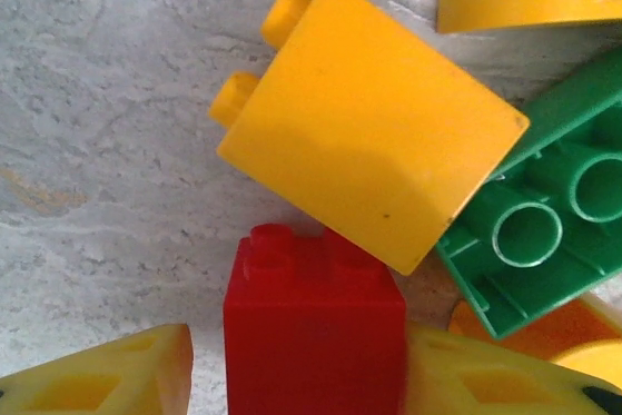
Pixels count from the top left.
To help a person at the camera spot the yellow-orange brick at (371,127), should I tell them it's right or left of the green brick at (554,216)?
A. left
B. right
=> A
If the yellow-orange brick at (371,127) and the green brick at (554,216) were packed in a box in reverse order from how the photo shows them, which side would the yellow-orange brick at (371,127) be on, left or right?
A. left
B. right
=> B
